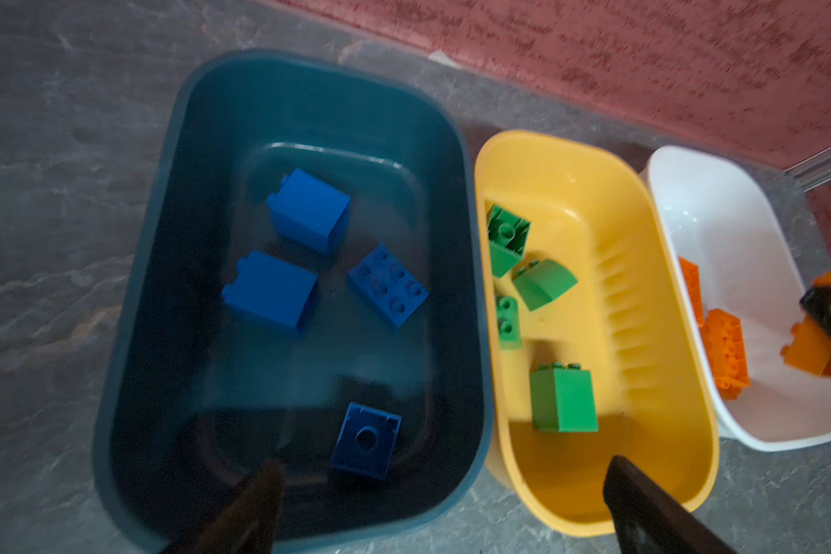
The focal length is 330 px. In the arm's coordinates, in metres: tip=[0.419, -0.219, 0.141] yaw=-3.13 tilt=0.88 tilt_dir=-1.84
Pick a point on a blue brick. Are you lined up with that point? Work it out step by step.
Blue brick: at (380, 278)
Spot straight below the gripper: (381, 453)
Offset right in the image: about -0.007 m
Offset up in the image: about 0.101 m
Image right, in the arm's axes = (cos(yaw), sin(yaw)) = (cos(-3.13), sin(-3.13)) = (-1.000, -0.012)
Image up, in the arm's axes = (-sin(yaw), cos(yaw)) = (0.012, -1.000)
Move = offset right * image right + offset up * image up = -0.007 * (-1.000, -0.012) + 0.101 * (0.012, -1.000) = (0.008, -0.101) m
Goal = tip + move = (0.419, -0.219) + (0.008, -0.101) = (0.427, -0.320) m
Distance to move = sqrt(0.008^2 + (-0.101)^2) = 0.101 m
Lined up (within 0.02 m)? 0.101 >= 0.02, so no
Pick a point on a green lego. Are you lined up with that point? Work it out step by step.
Green lego: at (562, 387)
Spot straight below the gripper: (381, 453)
Offset right in the image: about 0.120 m
Offset up in the image: about 0.037 m
Image right, in the arm's axes = (cos(yaw), sin(yaw)) = (cos(-3.13), sin(-3.13)) = (-1.000, -0.012)
Image up, in the arm's axes = (-sin(yaw), cos(yaw)) = (0.012, -1.000)
Move = offset right * image right + offset up * image up = 0.120 * (-1.000, -0.012) + 0.037 * (0.012, -1.000) = (-0.120, -0.038) m
Goal = tip + move = (0.419, -0.219) + (-0.120, -0.038) = (0.299, -0.257) m
Distance to move = sqrt((-0.120)^2 + (-0.038)^2) = 0.126 m
Lined up (within 0.02 m)? 0.126 >= 0.02, so no
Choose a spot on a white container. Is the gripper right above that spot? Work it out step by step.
White container: at (786, 412)
Spot straight below the gripper: (381, 453)
Offset right in the image: about 0.354 m
Offset up in the image: about 0.023 m
Image right, in the arm's axes = (cos(yaw), sin(yaw)) = (cos(-3.13), sin(-3.13)) = (-1.000, -0.012)
Image up, in the arm's axes = (-sin(yaw), cos(yaw)) = (0.012, -1.000)
Move = offset right * image right + offset up * image up = 0.354 * (-1.000, -0.012) + 0.023 * (0.012, -1.000) = (-0.354, -0.027) m
Goal = tip + move = (0.419, -0.219) + (-0.354, -0.027) = (0.065, -0.246) m
Distance to move = sqrt((-0.354)^2 + (-0.027)^2) = 0.355 m
Lined up (within 0.02 m)? 0.355 >= 0.02, so no
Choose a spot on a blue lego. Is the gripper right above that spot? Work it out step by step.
Blue lego: at (309, 209)
Spot straight below the gripper: (381, 453)
Offset right in the image: about -0.055 m
Offset up in the image: about 0.134 m
Image right, in the arm's axes = (cos(yaw), sin(yaw)) = (cos(-3.13), sin(-3.13)) = (-1.000, -0.012)
Image up, in the arm's axes = (-sin(yaw), cos(yaw)) = (0.012, -1.000)
Move = offset right * image right + offset up * image up = -0.055 * (-1.000, -0.012) + 0.134 * (0.012, -1.000) = (0.057, -0.133) m
Goal = tip + move = (0.419, -0.219) + (0.057, -0.133) = (0.476, -0.352) m
Distance to move = sqrt(0.057^2 + (-0.133)^2) = 0.145 m
Lined up (within 0.02 m)? 0.145 >= 0.02, so no
